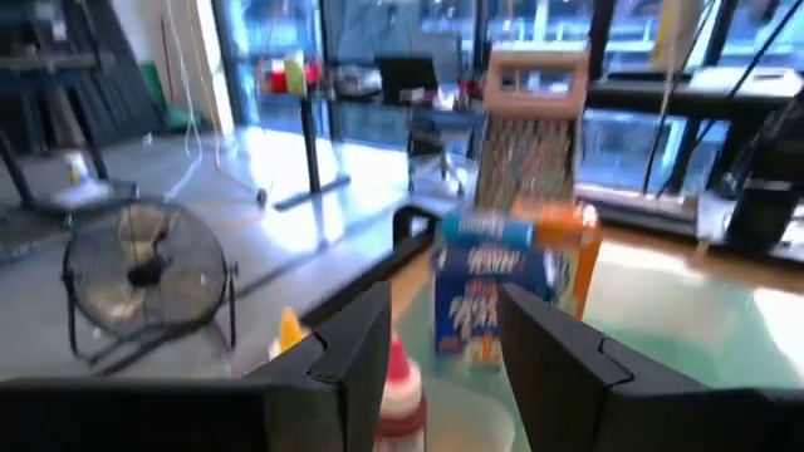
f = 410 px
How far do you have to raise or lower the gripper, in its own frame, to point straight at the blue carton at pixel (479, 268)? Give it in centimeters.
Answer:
Shift 6 cm down.
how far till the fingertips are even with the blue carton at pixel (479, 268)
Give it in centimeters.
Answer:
Estimated 14 cm.
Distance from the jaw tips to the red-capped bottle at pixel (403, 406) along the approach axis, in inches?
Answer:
3 in forward.
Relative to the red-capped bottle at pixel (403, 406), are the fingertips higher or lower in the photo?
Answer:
The fingertips are higher in the photo.
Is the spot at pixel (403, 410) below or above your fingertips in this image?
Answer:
In the image, the spot at pixel (403, 410) is below the fingertips.
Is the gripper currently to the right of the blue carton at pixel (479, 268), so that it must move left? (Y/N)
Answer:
N
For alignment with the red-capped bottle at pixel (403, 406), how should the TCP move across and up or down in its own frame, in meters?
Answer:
Shift 0.01 m left and 0.10 m down.
